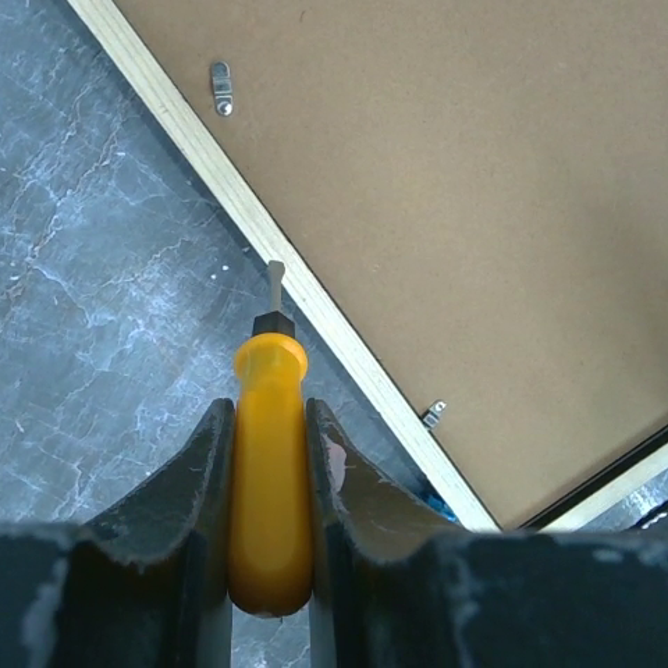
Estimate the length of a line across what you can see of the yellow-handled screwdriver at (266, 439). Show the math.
True size ≈ 1.3 cm
Endpoints: (235, 439), (305, 439)
Apparent size = 305 - 235 = 70 px
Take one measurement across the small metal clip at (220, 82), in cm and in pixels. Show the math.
True size ≈ 2.3 cm
Endpoints: (219, 61), (224, 115)
Apparent size = √((224 - 219)² + (115 - 61)²) = 54 px
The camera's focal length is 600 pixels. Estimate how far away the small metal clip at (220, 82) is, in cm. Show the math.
Distance = focal length · true size / apparent size = 600 · 2.3 / 54 = 25.6 cm
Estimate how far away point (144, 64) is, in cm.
25.4
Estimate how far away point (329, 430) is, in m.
0.12
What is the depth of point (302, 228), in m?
0.29
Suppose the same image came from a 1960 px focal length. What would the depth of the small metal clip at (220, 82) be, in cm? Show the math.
Distance = focal length · true size / apparent size = 1960 · 2.3 / 54 = 83.5 cm
